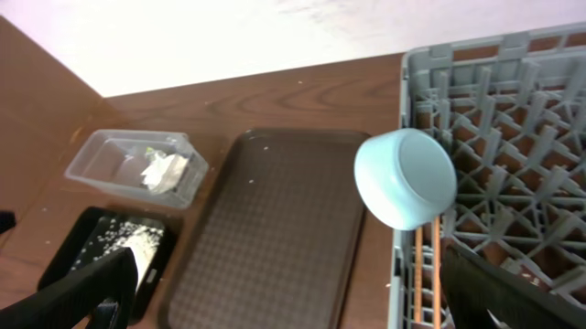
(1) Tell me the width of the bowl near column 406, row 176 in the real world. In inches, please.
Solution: 4.4in
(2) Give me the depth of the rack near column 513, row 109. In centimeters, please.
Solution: 44.1cm
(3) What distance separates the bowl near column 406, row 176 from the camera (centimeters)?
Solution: 29.8cm
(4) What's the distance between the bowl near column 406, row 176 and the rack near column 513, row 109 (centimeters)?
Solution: 27.7cm
